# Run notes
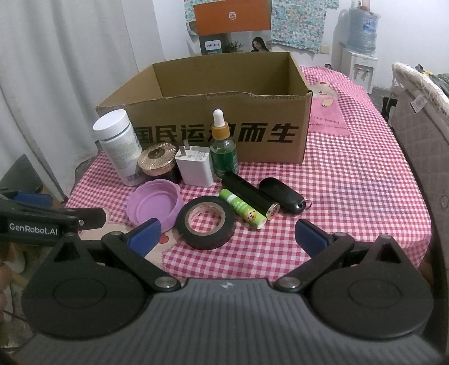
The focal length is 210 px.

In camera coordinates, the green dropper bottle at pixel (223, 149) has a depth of 245 mm.
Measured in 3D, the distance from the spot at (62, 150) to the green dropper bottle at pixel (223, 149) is 1134 mm.
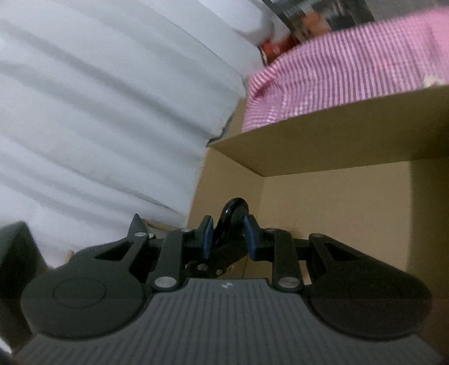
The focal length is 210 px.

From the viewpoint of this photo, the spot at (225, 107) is 1226 mm away.
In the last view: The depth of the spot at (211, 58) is 1135 mm.
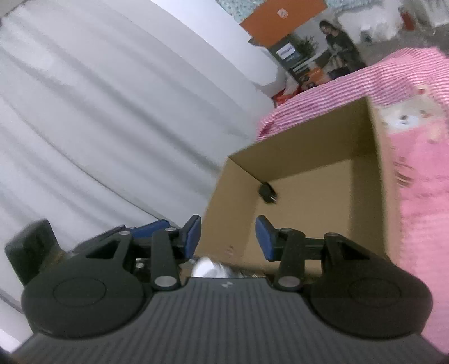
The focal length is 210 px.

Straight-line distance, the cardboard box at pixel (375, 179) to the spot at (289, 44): 957 mm.
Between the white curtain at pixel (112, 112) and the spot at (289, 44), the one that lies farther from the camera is the white curtain at pixel (112, 112).
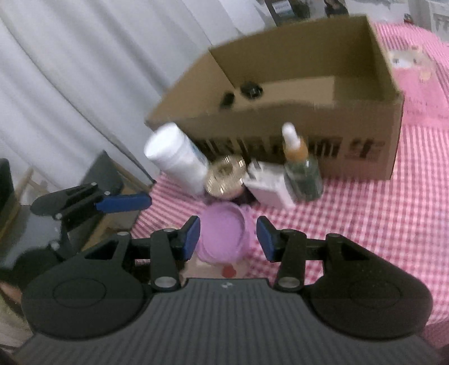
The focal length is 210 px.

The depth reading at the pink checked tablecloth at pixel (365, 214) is 174 mm.
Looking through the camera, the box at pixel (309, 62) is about 303 mm away.
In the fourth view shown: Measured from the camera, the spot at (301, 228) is 204 mm away.
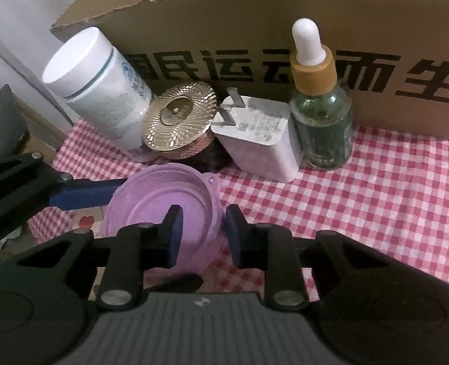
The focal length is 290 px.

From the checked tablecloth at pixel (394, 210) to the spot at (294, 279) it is 113 mm.
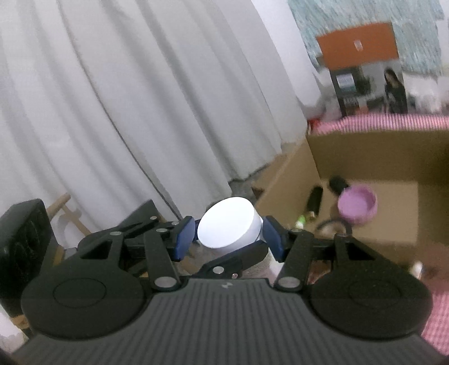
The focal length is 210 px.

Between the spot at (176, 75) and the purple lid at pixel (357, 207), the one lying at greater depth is the spot at (176, 75).
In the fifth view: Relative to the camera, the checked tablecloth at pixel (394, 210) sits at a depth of 148 mm.
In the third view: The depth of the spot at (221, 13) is 1324 mm.
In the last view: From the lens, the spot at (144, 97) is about 975 mm away.
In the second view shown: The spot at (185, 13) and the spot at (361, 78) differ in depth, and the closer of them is the spot at (361, 78).
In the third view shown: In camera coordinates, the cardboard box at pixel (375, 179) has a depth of 238 mm.
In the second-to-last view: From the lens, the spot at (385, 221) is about 148 mm away.
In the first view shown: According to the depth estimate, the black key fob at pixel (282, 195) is 230 mm from the camera.
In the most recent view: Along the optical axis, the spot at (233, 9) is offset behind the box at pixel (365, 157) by 814 mm.
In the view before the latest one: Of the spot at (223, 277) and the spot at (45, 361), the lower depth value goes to the spot at (45, 361).
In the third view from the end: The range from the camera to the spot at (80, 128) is 844 mm.
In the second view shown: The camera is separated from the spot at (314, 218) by 225 mm.
